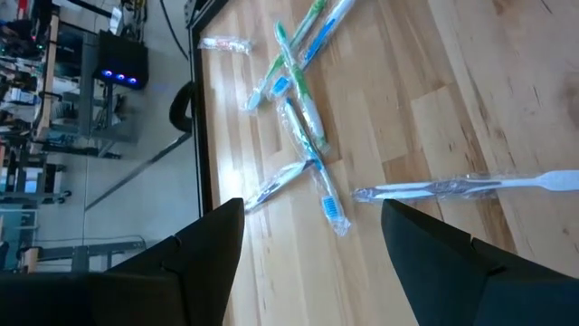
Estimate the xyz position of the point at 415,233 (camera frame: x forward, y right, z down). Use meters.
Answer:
(0.083, 0.036, 0.019)

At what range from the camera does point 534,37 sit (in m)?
0.222

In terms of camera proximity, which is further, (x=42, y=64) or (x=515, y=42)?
(x=42, y=64)

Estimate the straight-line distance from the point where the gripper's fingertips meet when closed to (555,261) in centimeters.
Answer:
20.1

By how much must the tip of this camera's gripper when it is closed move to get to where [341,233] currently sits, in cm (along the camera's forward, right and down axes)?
(21.3, 4.5, 5.5)

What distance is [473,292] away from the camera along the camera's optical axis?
0.202ft

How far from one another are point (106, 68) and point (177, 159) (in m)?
1.318

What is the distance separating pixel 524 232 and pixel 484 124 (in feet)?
0.288

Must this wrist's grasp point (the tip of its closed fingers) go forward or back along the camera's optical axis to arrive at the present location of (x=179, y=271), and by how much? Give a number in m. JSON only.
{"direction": "back", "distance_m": 0.050}

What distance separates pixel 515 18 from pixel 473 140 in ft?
0.332

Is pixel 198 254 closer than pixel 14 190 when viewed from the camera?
Yes

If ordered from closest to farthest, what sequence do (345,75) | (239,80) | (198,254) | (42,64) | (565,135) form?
(198,254) < (565,135) < (345,75) < (239,80) < (42,64)

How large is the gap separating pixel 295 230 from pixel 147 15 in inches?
156.18

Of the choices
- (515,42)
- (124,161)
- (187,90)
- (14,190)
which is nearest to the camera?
(515,42)

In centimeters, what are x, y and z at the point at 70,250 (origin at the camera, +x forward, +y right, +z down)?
(260.4, -198.5, 76.0)

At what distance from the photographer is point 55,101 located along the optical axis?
284.1 cm

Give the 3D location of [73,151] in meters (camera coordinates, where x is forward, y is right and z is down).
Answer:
(3.044, -2.281, -0.148)

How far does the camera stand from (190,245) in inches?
2.75

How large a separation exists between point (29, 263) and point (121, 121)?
5.594 ft

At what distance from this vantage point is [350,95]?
1.101ft

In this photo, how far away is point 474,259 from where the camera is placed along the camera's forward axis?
0.063 metres

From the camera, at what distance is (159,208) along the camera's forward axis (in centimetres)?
269.9

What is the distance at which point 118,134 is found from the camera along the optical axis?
320.9 cm

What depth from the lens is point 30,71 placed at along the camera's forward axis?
2898mm

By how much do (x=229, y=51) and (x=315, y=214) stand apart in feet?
1.127

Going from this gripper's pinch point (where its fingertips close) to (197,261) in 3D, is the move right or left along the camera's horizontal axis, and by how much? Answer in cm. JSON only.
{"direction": "left", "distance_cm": 3.1}
